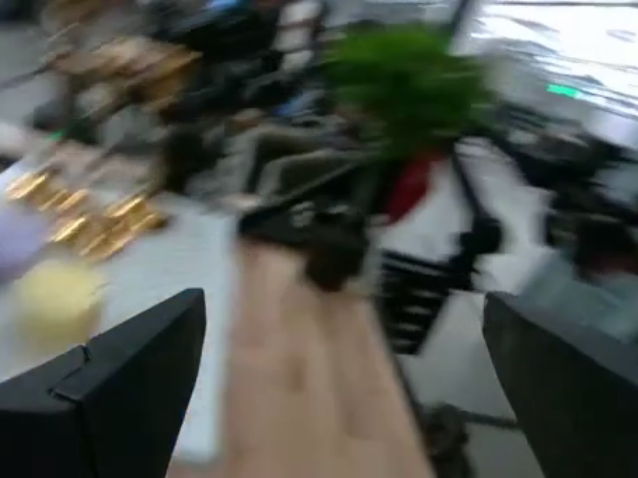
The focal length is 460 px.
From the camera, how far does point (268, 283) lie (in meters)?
0.71

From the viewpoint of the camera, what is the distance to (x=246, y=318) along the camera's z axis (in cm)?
61.8

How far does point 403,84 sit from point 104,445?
0.62m

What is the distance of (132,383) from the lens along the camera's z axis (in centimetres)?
7.0

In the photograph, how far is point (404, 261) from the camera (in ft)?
3.15

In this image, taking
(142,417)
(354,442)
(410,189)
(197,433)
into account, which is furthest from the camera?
(410,189)

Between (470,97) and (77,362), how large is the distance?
62.8cm

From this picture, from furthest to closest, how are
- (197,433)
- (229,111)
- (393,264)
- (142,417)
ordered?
(393,264) > (229,111) > (197,433) > (142,417)

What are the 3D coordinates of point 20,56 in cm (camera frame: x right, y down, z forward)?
(-292.1, -178.3, 432.3)

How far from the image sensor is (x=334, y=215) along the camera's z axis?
2.692 feet

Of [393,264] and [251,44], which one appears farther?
[393,264]

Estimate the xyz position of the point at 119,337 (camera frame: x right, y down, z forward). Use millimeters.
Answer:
(-35, 17, 80)

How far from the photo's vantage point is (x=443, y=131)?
2.087 ft

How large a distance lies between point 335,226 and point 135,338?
28.39 inches

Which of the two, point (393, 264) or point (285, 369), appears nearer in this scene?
point (285, 369)

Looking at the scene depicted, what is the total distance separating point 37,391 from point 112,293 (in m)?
0.29

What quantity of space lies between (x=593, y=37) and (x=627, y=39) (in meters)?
0.23

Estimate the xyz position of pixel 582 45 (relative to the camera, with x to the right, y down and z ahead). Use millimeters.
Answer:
(1857, -1365, 3230)

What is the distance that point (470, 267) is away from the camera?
959 millimetres

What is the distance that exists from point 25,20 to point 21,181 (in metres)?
5.94

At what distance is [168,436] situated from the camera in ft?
0.28

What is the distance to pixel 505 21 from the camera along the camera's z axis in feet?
10.30

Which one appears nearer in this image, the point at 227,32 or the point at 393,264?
the point at 227,32
